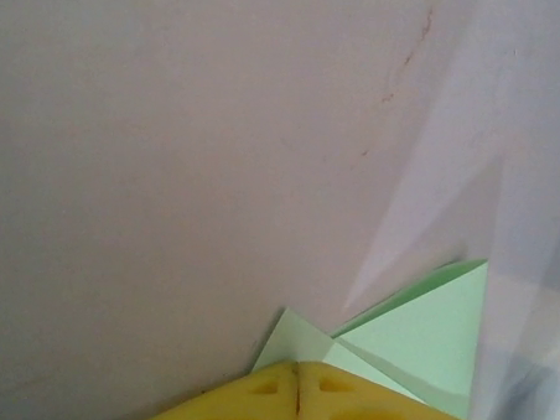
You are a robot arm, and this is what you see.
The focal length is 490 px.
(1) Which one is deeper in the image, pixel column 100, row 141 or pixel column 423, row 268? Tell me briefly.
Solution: Pixel column 423, row 268 lies farther out.
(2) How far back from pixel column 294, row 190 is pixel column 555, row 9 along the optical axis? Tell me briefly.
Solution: Around 5.5 centimeters deeper.
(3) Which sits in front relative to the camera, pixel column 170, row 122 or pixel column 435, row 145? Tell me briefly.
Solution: That would be pixel column 170, row 122.
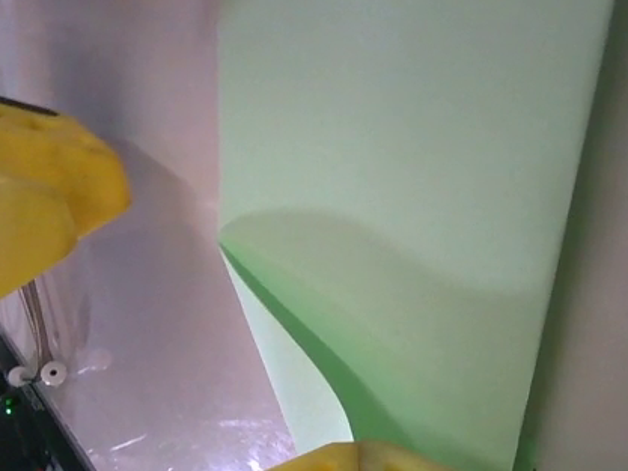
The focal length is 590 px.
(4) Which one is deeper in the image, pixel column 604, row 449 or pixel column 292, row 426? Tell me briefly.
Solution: Pixel column 292, row 426 lies farther out.
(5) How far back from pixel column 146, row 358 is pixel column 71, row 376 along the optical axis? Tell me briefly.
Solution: Around 10.0 centimeters deeper.
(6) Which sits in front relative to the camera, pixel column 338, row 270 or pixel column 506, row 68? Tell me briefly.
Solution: That would be pixel column 506, row 68.
